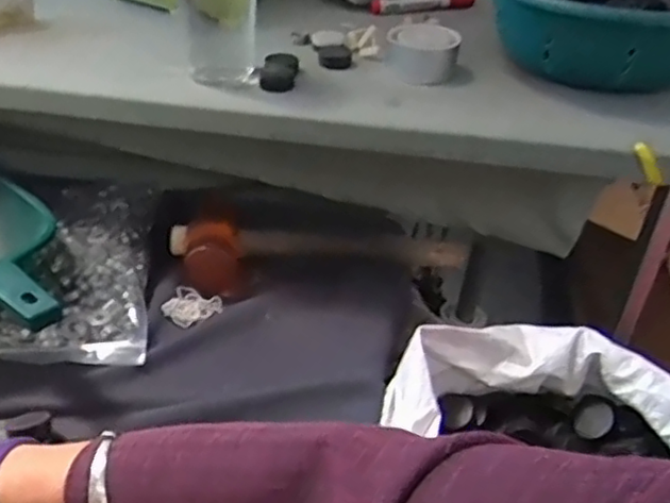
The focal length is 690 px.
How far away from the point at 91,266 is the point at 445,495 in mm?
458

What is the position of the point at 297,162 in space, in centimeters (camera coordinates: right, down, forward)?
(-3.8, -8.6, 67.4)

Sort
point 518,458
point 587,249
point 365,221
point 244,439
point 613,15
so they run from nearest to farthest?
1. point 518,458
2. point 244,439
3. point 613,15
4. point 365,221
5. point 587,249

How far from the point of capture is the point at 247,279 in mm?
675

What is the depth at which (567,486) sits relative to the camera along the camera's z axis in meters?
0.27

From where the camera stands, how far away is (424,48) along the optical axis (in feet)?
2.12

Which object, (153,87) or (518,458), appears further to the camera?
(153,87)

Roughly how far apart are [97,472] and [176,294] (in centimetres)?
28.6

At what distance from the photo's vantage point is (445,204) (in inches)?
28.57

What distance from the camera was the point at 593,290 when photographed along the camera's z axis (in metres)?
1.04

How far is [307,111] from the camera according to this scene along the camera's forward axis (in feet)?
1.96

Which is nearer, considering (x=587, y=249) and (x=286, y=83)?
(x=286, y=83)

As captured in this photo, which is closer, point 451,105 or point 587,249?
point 451,105

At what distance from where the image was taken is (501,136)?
0.57 meters

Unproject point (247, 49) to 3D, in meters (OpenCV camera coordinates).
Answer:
(-0.083, -0.188, 0.649)

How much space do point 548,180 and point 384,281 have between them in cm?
19.7

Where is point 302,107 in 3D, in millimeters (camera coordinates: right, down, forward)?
(-29, -124, 604)

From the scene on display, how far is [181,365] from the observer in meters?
0.59

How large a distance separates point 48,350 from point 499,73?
1.621ft

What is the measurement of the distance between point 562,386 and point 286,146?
31.7 cm

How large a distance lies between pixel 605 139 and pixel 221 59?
1.132ft

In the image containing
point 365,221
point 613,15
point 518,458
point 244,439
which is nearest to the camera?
point 518,458

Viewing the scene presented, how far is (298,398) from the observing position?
0.57 metres
